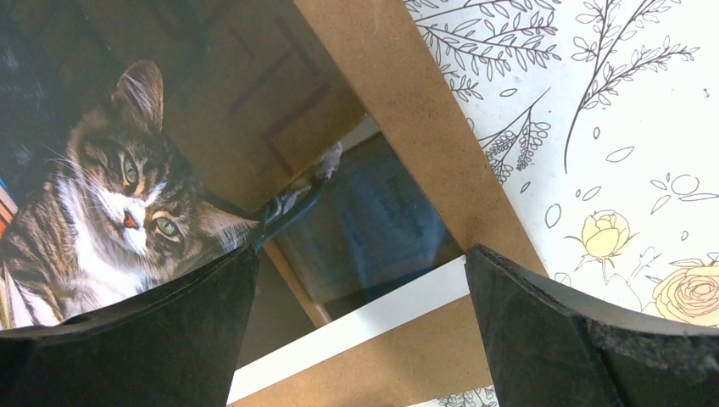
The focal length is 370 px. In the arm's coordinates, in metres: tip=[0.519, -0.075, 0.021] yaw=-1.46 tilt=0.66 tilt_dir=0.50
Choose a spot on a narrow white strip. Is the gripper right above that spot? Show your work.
Narrow white strip: at (440, 287)
Where the gripper would land: (371, 239)
Offset right in the picture ≈ 0.031 m
Offset up in the picture ≈ -0.020 m
Picture right, in the arm's axes = (cos(yaw), sin(yaw)) = (cos(-1.46), sin(-1.46)) = (0.111, -0.994)
Picture up, in the arm's axes = (-sin(yaw), cos(yaw)) = (0.994, 0.111)
Move = offset right × picture right + offset up × picture up = 0.031 × (0.111, -0.994) + (-0.020) × (0.994, 0.111) = (-0.016, -0.033) m
New position = tip + move = (0.519, -0.075) + (-0.016, -0.033) = (0.503, -0.108) m
Length of the move = √((-0.016)² + (-0.033)²) = 0.037 m
Lined up (within 0.02 m)? 0.037 ≥ 0.02, so no
